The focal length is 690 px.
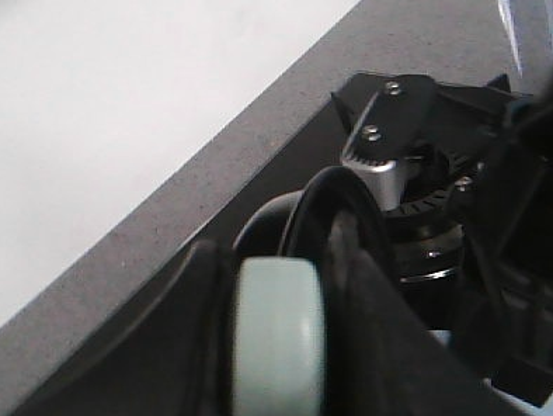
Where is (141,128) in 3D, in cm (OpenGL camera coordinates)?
(-13.5, 7.9, -68.3)

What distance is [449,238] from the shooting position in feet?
1.672

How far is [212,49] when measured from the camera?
722 millimetres

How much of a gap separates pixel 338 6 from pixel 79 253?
1.435 ft

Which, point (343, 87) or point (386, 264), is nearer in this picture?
point (386, 264)

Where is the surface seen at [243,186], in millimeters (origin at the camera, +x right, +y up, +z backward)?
(-33, 22, -688)

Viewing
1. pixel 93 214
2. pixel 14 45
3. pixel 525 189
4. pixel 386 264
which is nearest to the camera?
pixel 386 264

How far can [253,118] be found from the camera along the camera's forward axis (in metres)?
0.776

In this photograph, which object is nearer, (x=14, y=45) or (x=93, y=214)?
(x=14, y=45)

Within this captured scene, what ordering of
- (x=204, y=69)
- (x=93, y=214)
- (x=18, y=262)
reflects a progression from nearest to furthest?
(x=18, y=262) → (x=93, y=214) → (x=204, y=69)

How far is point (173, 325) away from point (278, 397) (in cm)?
1.7

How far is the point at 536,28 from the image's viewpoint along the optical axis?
2.291 ft

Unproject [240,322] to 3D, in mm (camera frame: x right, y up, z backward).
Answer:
(-5, -16, -98)

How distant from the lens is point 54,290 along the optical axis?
0.660 meters

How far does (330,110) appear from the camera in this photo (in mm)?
728

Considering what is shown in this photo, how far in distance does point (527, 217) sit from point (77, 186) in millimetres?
463

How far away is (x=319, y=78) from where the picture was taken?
78.7cm

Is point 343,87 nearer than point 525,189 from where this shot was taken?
No

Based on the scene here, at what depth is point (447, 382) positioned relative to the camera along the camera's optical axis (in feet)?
0.257

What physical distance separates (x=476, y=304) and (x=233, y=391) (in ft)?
0.823

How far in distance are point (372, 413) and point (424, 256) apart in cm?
44.4

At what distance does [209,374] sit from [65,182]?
0.580 metres

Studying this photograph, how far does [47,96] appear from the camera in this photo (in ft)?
1.974
